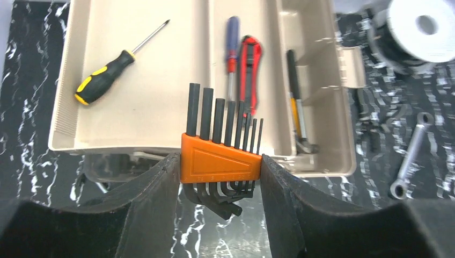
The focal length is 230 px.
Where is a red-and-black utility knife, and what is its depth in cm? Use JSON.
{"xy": [250, 53], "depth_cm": 37.9}
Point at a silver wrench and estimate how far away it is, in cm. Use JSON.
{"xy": [425, 120], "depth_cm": 56.1}
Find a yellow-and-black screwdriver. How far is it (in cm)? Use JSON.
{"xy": [94, 87], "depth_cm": 26.5}
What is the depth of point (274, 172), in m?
0.109
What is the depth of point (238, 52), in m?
0.387
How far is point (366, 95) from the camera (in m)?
0.561
